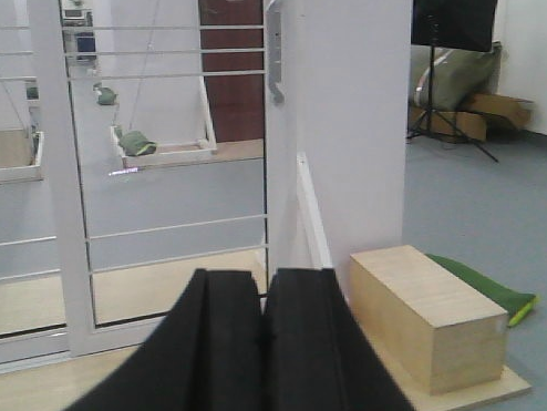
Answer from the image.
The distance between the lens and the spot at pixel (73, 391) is 1.54 metres.
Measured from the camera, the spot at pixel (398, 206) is 1.92 metres away.
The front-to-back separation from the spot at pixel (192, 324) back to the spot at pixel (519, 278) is 2.25 metres.
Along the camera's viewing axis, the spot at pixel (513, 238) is 2.74 metres out.
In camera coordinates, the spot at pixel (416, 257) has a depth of 1.92 metres.
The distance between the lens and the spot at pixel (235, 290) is 0.11 metres.
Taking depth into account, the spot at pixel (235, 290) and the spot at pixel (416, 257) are 1.88 metres apart.
